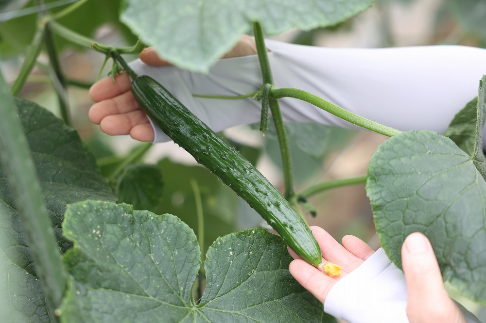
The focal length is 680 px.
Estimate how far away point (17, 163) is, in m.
0.412
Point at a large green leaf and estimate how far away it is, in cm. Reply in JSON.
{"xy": [169, 270], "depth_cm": 50.9}
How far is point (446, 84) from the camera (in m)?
0.654
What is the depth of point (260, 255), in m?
0.544
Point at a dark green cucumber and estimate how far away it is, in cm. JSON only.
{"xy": [226, 166], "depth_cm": 59.0}
